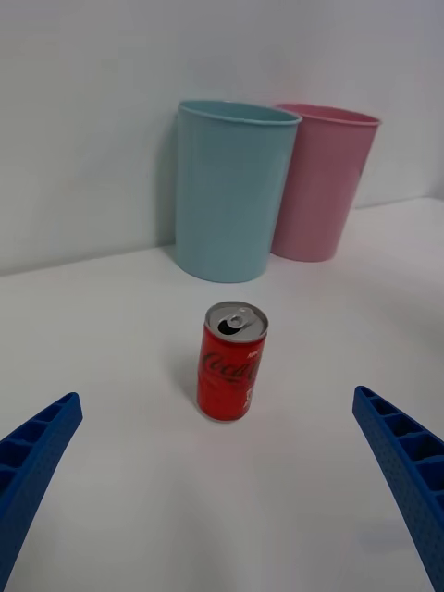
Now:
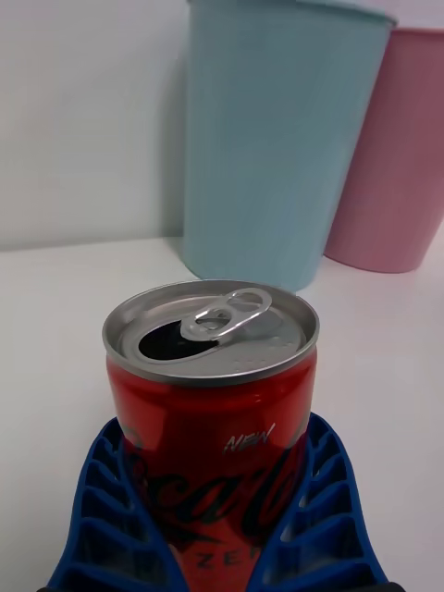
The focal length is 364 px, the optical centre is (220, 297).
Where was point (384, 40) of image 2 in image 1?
[295, 134]
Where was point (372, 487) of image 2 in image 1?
[300, 374]
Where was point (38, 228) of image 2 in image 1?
[73, 247]
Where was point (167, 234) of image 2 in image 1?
[162, 244]
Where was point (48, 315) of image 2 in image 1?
[101, 306]
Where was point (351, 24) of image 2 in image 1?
[276, 132]
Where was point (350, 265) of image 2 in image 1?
[288, 258]
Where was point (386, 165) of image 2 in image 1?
[305, 194]
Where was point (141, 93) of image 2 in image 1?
[143, 153]
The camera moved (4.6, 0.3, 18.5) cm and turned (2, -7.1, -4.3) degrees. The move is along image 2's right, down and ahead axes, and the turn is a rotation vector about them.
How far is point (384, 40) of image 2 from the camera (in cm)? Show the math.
Same point in image 1: (295, 134)
Lens distortion: small
Corrected for the turn = (295, 134) rotated by (-2, 7.1, 4.3) degrees = (354, 151)
Disparity in y = 151 − 40 = 111 px
Pixels from centre = 151 − 297 = -146 px
Depth = (focal length × move down − pixels from centre × move ahead) ÷ disparity = (364 × 0.3 − (-146) × 18.5) ÷ 111 = (109.2 − (-2701)) ÷ 111 = 2810.2 ÷ 111 = 25.3 cm
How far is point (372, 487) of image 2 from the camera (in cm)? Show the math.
Same point in image 1: (300, 374)
Lens distortion: small
Corrected for the turn = (300, 374) rotated by (-2, 7.1, 4.3) degrees = (343, 398)
Disparity in y = 398 − 487 = -89 px
Pixels from centre = 398 − 297 = 101 px
Depth = (focal length × move down − pixels from centre × move ahead) ÷ disparity = (364 × 0.3 − 101 × 18.5) ÷ (-89) = (109.2 − 1868.5) ÷ (-89) = -1759.3 ÷ (-89) = 19.8 cm
